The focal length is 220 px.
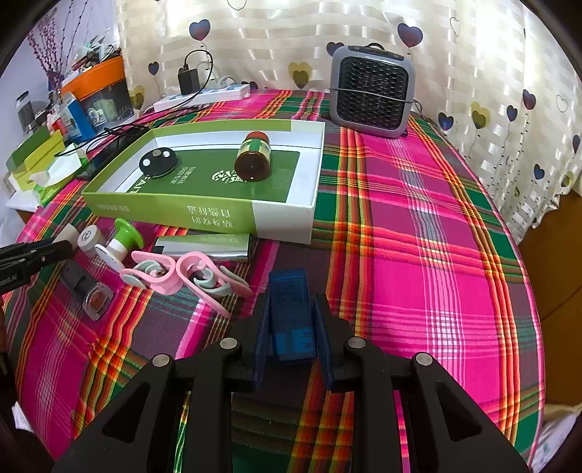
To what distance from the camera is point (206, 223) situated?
0.157 metres

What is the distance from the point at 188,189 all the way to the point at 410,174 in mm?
241

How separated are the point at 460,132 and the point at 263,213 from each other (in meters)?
0.630

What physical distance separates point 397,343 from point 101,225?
280 mm

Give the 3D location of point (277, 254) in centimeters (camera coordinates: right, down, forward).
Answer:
(-0.8, 0.7, 15.3)

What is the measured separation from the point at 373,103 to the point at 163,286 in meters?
0.315

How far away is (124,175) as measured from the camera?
0.217 metres

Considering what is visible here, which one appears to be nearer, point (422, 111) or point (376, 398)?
point (376, 398)

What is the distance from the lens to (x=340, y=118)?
0.906ft

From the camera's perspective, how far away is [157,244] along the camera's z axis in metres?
0.146

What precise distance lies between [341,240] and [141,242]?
0.152 metres

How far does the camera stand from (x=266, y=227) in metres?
0.148

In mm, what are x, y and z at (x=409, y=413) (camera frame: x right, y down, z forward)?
(42, 60, 53)

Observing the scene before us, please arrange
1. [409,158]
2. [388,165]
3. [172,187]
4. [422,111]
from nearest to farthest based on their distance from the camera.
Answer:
[172,187]
[388,165]
[409,158]
[422,111]

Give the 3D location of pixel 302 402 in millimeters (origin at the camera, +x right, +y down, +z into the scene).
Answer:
(7, 81, 93)

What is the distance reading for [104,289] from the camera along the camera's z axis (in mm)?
118

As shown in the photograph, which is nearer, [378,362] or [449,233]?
[378,362]

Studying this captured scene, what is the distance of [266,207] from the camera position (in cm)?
13.4

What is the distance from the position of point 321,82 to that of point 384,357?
577 mm

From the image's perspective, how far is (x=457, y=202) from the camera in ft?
0.635

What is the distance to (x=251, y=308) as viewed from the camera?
128 mm

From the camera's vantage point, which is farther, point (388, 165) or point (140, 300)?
point (388, 165)

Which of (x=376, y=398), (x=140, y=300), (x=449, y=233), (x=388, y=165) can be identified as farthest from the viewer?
(x=388, y=165)
